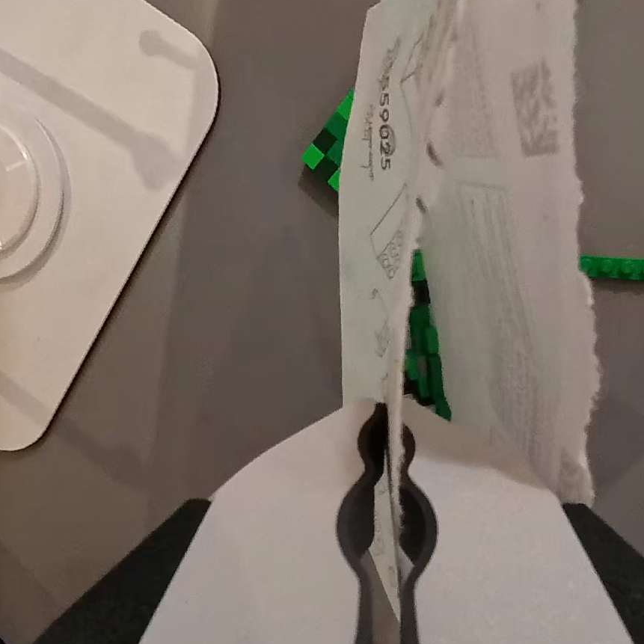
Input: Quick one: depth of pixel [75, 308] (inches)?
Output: 12.6 in
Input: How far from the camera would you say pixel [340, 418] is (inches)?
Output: 4.6 in
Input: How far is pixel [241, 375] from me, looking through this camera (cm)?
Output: 29.3 cm
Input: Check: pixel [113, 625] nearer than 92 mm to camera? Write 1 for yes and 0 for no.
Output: 1
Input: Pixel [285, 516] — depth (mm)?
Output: 89 mm
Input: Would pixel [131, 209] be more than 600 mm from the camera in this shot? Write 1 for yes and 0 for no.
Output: 0
